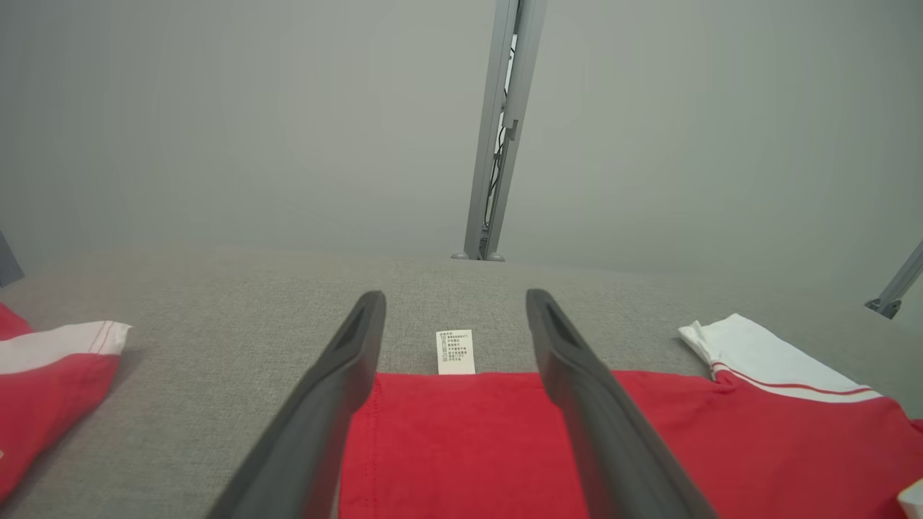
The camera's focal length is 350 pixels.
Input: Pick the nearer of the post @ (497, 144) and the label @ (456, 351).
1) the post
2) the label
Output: 2) the label
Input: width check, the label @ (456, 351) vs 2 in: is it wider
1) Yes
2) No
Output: 2) No
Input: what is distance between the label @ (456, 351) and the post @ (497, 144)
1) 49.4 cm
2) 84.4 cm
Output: 1) 49.4 cm
